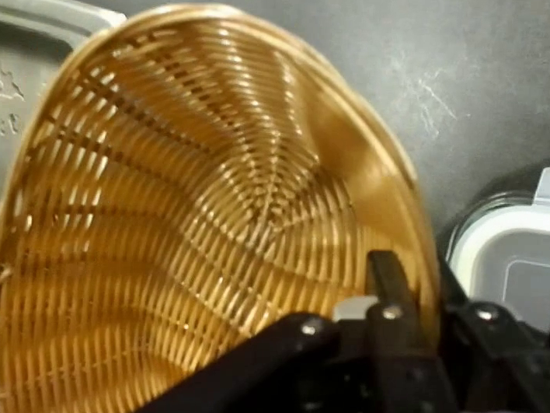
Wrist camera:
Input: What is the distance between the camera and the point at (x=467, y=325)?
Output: 0.122 m
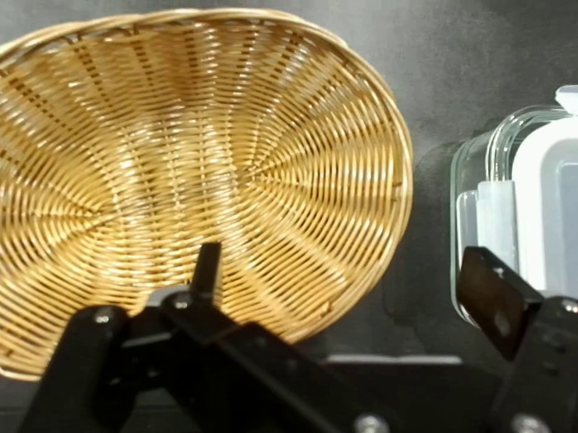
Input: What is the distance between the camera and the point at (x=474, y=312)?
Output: 0.155 m
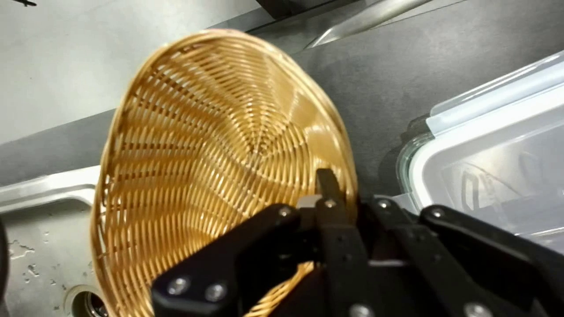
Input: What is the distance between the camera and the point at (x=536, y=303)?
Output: 0.092 m
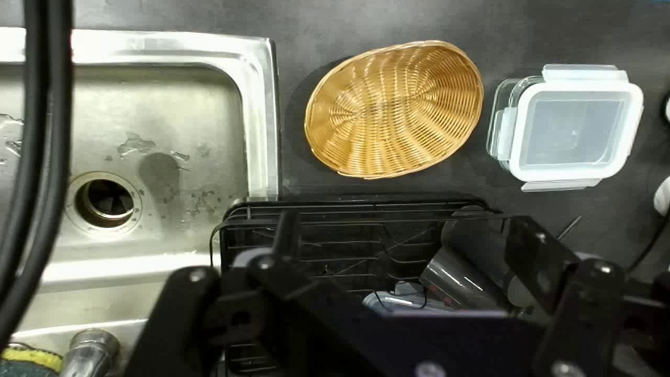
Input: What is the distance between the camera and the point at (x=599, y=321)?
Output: 0.086 m
